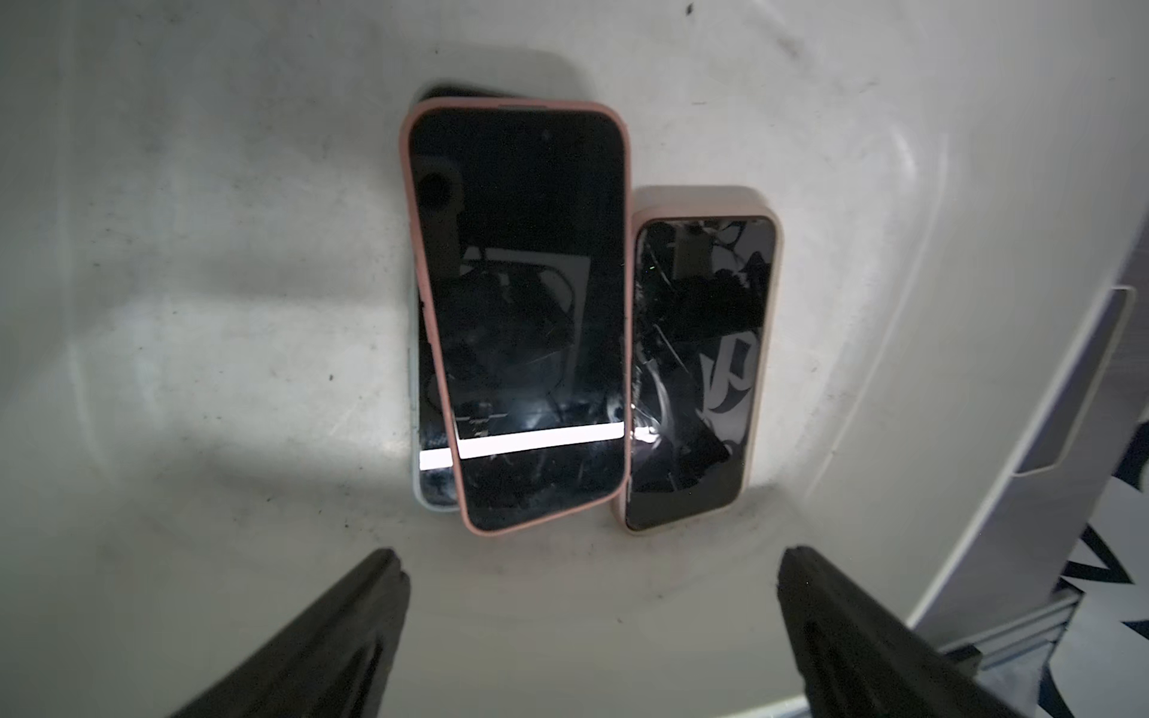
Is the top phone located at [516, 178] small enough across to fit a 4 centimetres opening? nope
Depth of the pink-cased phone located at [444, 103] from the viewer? about 11.3 centimetres
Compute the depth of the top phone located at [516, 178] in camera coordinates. about 12.5 centimetres
